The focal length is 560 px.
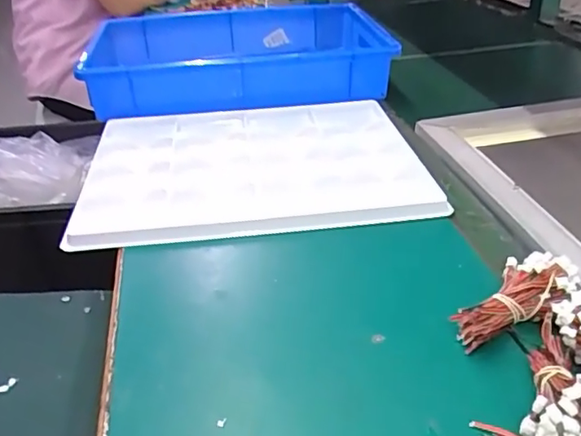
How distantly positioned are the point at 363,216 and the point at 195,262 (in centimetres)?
16.3

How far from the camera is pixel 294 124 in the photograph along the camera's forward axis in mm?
724

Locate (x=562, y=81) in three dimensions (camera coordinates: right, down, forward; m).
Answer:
(0.482, -0.241, 1.015)

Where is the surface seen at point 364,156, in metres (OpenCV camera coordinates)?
(0.085, -0.071, 0.651)

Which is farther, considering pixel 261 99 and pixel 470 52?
pixel 470 52

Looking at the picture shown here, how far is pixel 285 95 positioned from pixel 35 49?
79.9 centimetres

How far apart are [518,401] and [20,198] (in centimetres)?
102.4

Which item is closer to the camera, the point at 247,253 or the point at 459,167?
the point at 247,253

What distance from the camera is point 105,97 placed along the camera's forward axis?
0.735 meters

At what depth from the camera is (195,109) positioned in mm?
780

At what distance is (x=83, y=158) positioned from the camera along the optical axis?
1197 millimetres

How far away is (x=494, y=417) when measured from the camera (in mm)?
340

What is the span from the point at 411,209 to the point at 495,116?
25.1 cm

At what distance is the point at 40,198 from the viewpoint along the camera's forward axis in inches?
43.06

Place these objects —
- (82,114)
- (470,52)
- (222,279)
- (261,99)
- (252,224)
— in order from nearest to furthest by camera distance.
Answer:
(222,279)
(252,224)
(261,99)
(470,52)
(82,114)

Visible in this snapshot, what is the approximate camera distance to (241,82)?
2.451 feet

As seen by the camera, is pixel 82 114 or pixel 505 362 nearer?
pixel 505 362

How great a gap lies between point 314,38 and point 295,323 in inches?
26.61

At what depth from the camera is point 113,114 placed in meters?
0.748

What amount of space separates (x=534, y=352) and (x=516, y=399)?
3.6 cm

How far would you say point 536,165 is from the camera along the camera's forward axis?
0.671 metres

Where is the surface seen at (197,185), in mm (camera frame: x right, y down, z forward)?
(-100, -35, 600)

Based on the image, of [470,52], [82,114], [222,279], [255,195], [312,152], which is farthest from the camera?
[82,114]
